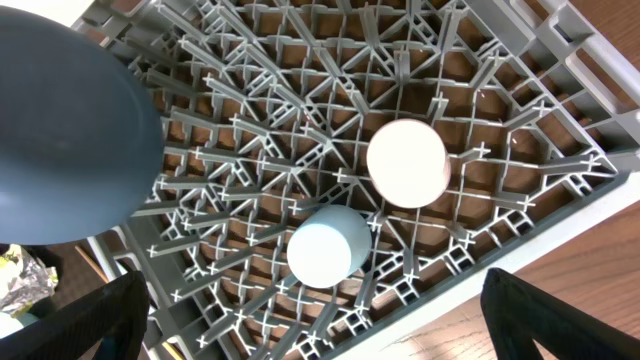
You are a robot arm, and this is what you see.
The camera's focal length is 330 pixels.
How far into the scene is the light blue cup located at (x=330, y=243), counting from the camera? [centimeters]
It's roughly 27.4 centimeters from the lens.
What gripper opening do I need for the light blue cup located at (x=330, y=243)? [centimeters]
I'd say 6.0 centimeters.
